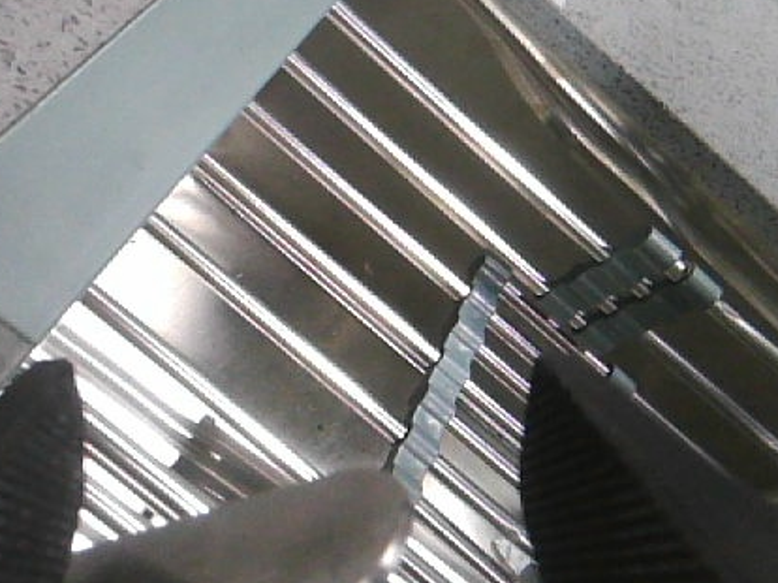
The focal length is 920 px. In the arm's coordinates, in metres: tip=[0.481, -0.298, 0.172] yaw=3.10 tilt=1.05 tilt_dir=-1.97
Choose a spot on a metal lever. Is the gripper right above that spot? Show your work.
Metal lever: at (241, 557)
Spot straight below the gripper: (71, 541)
Error right in the picture ≈ -0.015 m (as if seen from straight overhead; perspective puts the point's pixel right of the landing spot)
Error up in the picture ≈ -0.020 m
Picture right, in the arm's axes = (cos(yaw), sin(yaw)) = (cos(3.10), sin(3.10)) = (-0.999, 0.042)
Picture up, in the arm's axes = (-sin(yaw), cos(yaw)) = (-0.042, -0.999)
Move = error right × picture right + error up × picture up = -0.015 × (-0.999, 0.042) + (-0.020) × (-0.042, -0.999) = (0.016, 0.019) m
New position = tip + move = (0.481, -0.298) + (0.016, 0.019) = (0.497, -0.279) m
Distance to move = √(0.016² + 0.019²) = 0.025 m
Lined up (within 0.02 m)? 0.025 ≥ 0.02, so no
